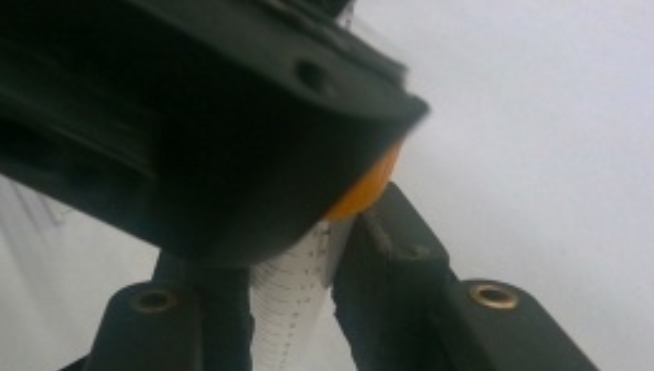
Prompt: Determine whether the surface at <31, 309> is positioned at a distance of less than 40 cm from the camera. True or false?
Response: true

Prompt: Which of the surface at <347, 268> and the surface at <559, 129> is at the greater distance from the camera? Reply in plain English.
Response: Looking at the surface at <347, 268> and the surface at <559, 129>, the one further back is the surface at <559, 129>.

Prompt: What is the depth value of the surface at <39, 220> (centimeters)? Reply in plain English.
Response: The distance between the camera and the surface at <39, 220> comes out to 21.8 cm.

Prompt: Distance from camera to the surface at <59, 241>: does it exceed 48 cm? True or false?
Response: false

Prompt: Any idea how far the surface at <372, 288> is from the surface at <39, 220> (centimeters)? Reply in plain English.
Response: The surface at <372, 288> and the surface at <39, 220> are 17.8 cm apart.

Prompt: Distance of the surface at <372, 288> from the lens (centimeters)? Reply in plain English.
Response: The distance from the camera to the surface at <372, 288> is 9.5 cm.

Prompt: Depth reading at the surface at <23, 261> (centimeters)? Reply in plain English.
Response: The estimated depth of the surface at <23, 261> from the camera is 20.5 cm.

